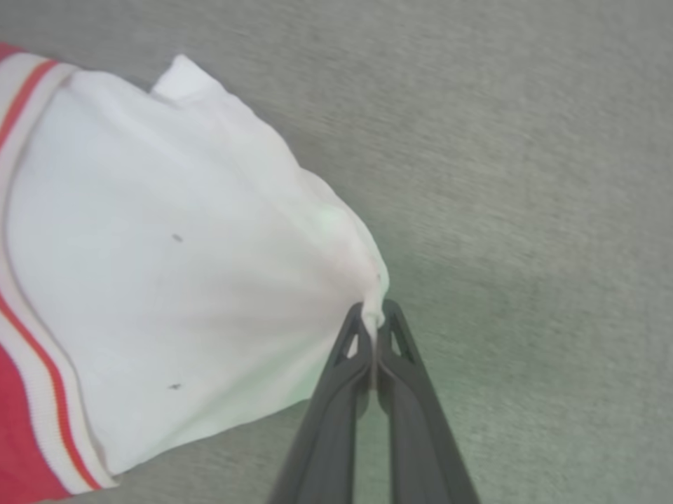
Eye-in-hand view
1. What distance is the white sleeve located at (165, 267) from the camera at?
approximately 0.115 meters
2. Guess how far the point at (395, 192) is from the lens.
approximately 0.135 meters
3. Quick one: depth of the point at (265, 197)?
approximately 0.117 meters
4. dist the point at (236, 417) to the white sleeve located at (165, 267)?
approximately 0.055 meters
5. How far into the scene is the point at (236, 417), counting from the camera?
approximately 0.120 meters
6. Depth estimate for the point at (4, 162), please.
approximately 0.114 meters
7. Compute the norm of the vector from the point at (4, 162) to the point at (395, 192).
approximately 0.129 meters
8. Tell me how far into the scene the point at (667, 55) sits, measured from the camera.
approximately 0.157 meters
